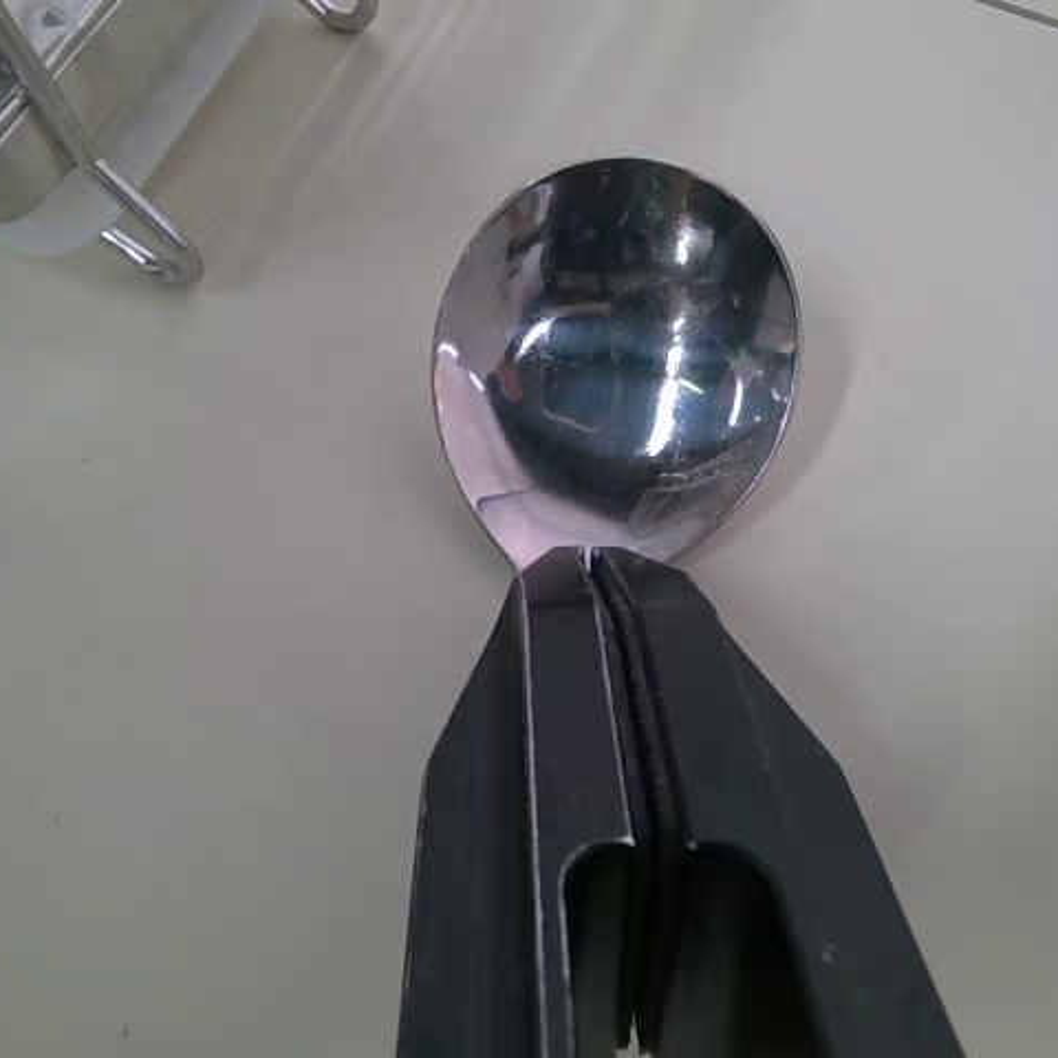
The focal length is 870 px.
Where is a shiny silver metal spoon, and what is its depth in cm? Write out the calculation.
Pixel: (618, 340)
Edge pixels: (434, 369), (799, 352)
Size in the image = √((799 − 434)² + (369 − 352)²) = 365 px
Actual size ≈ 4.5 cm
Depth = focal length × actual size ÷ size in the image = 870 × 4.5 ÷ 365 = 10.7 cm
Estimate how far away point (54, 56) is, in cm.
10.1
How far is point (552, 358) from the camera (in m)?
0.106
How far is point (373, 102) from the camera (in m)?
0.142
